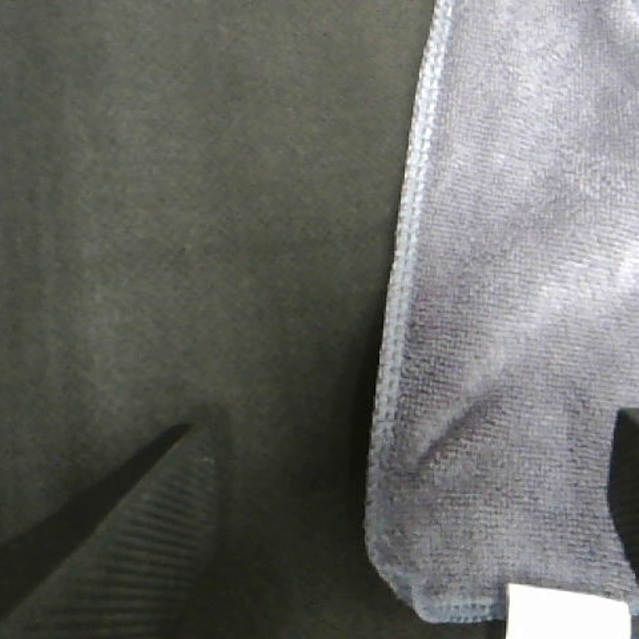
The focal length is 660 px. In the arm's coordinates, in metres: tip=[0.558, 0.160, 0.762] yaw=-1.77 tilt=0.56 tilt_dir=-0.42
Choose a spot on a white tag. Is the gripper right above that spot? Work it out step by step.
White tag: at (567, 611)
Where the gripper would land: (385, 452)
Error right in the picture ≈ 0.043 m
Error up in the picture ≈ -0.034 m
Picture right, in the arm's axes = (cos(yaw), sin(yaw)) = (cos(-1.77), sin(-1.77)) = (-0.198, -0.980)
Picture up, in the arm's axes = (-sin(yaw), cos(yaw)) = (0.980, -0.198)
Move = error right * picture right + error up * picture up = 0.043 * (-0.198, -0.980) + (-0.034) * (0.980, -0.198) = (-0.042, -0.035) m
New position = tip + move = (0.558, 0.160) + (-0.042, -0.035) = (0.516, 0.125) m
Length of the move = sqrt((-0.042)^2 + (-0.035)^2) = 0.055 m
Lined up (within 0.02 m)? 0.055 >= 0.02, so no
